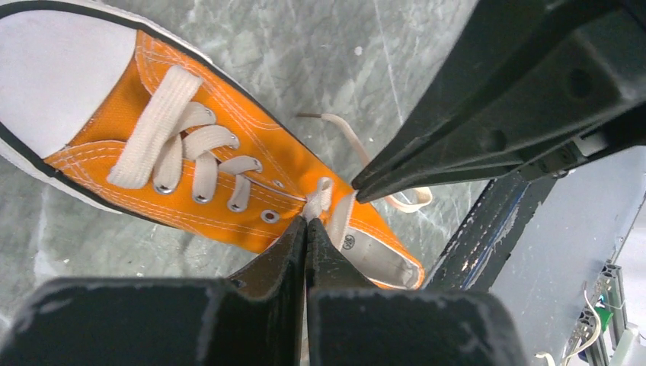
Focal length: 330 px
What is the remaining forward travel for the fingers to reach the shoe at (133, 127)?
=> 21 mm
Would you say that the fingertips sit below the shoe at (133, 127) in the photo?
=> yep
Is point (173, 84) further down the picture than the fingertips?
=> nope
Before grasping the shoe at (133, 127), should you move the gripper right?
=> nope
